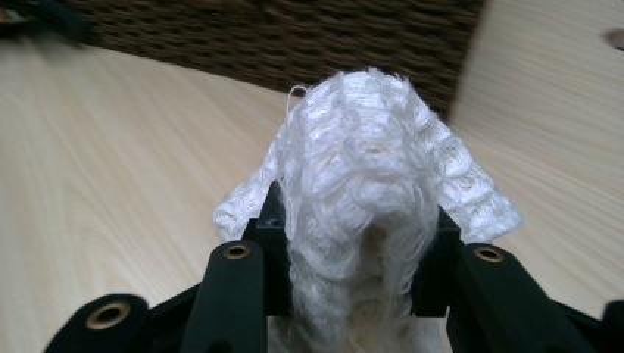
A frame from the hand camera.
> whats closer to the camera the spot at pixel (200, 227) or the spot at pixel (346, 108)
spot at pixel (346, 108)
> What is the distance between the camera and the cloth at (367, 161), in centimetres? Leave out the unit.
6.8
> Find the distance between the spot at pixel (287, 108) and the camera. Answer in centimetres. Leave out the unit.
25.2
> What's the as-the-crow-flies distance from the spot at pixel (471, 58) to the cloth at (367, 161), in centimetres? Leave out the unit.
27.8
